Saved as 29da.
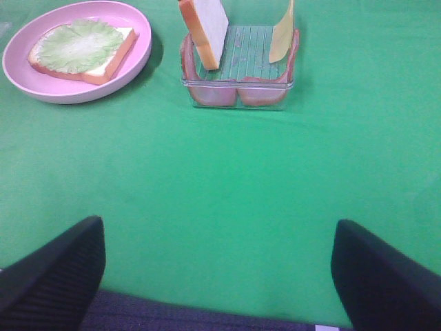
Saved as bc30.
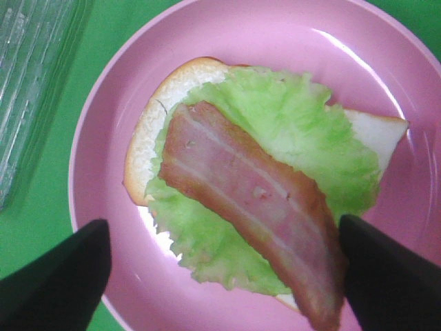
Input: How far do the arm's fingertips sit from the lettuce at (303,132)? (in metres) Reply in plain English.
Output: From the fingertips, the distance to the lettuce at (303,132) comes to 0.085 meters.
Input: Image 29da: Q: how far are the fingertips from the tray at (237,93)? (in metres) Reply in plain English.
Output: The distance from the fingertips to the tray at (237,93) is 0.318 meters.
